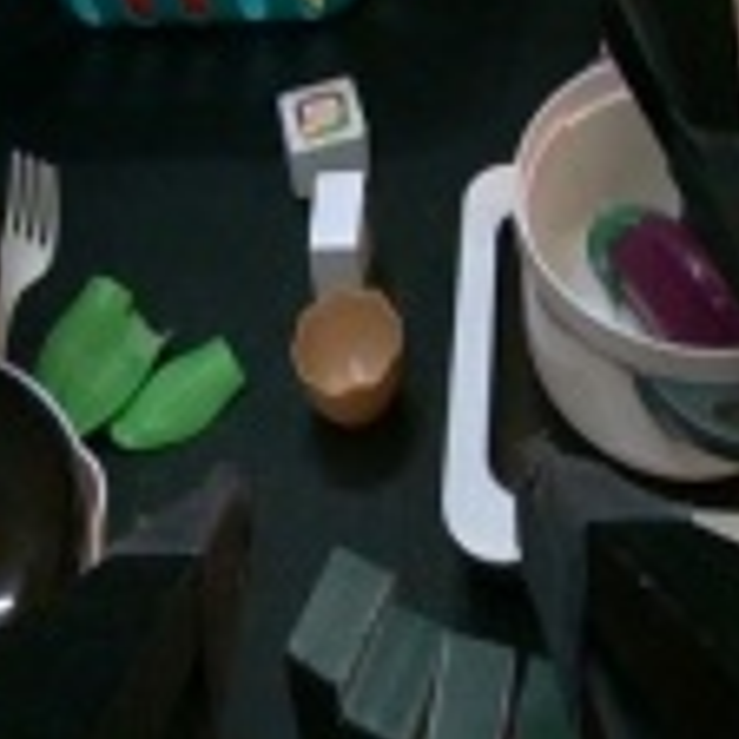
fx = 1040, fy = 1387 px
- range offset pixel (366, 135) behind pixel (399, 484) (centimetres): 9
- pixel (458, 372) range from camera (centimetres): 38
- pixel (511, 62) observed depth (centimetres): 53
